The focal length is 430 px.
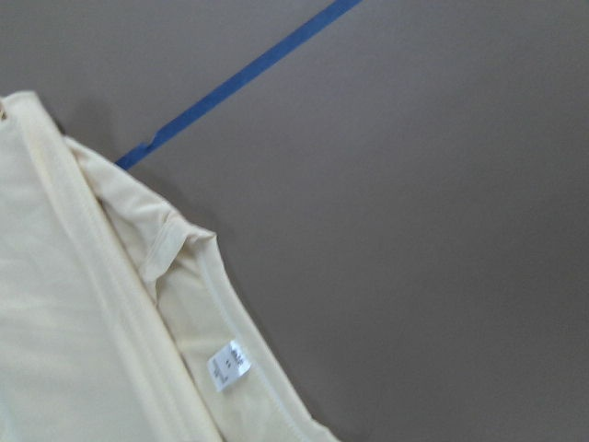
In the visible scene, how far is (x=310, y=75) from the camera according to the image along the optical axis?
263 mm

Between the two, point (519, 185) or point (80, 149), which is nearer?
point (519, 185)

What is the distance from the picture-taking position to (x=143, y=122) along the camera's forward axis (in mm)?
292

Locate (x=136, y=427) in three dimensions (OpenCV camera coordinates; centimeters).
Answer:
(-10.0, 13.0, 26.6)

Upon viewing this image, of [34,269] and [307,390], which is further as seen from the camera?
[34,269]

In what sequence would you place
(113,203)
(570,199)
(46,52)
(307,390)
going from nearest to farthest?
(570,199)
(307,390)
(113,203)
(46,52)

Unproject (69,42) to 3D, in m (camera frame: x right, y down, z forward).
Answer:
(-0.165, -0.129, 0.309)

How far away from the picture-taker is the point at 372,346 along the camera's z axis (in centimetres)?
24.8

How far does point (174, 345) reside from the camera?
10.67 inches

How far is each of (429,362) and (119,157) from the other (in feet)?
0.79

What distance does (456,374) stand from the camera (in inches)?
9.28

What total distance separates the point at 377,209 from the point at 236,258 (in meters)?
0.09

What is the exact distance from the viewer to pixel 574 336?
222mm

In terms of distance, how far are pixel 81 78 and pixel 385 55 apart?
0.702ft

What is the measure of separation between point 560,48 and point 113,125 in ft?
0.92

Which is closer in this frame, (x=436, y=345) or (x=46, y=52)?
(x=436, y=345)

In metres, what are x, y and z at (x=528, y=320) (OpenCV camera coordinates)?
(0.125, 0.054, 0.228)

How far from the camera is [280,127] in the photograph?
10.52 inches

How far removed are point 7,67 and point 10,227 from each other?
0.12 metres

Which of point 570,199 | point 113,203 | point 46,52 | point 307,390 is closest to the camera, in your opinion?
point 570,199

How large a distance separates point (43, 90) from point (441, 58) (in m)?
0.28

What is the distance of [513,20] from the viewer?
0.23m

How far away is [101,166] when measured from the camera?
0.29 metres
